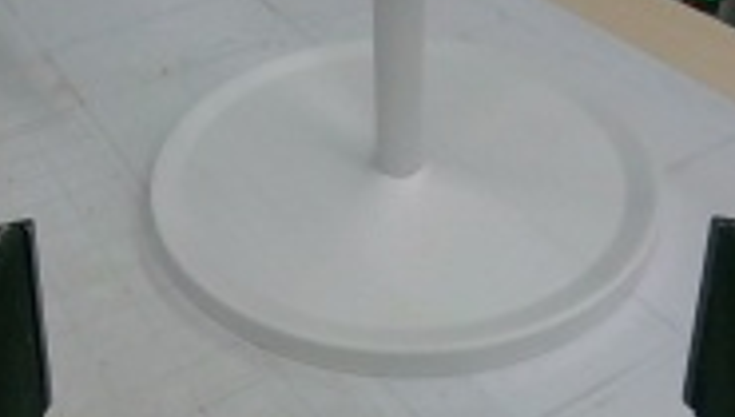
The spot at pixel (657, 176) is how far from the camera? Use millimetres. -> Approximately 354 millimetres
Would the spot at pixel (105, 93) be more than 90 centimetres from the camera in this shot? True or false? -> False
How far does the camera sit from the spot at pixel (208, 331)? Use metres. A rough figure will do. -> Approximately 0.31 metres
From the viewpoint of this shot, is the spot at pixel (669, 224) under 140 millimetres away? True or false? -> False
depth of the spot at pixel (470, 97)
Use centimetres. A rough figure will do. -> Approximately 40 centimetres
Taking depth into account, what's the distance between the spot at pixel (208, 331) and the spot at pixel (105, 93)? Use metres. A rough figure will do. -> Approximately 0.18 metres
